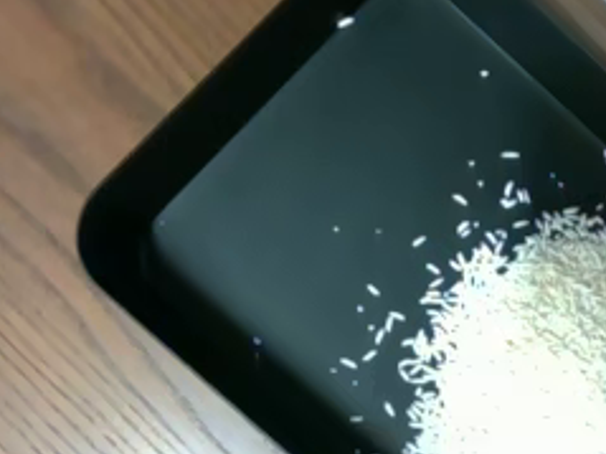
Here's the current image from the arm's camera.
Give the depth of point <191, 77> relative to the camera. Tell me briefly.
36.6 centimeters, roughly.

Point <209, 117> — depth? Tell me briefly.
Roughly 34.8 centimeters from the viewpoint.

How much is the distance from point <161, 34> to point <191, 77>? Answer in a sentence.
I'd say 2.2 centimeters.

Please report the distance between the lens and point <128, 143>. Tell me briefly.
Depth: 36.6 centimeters.

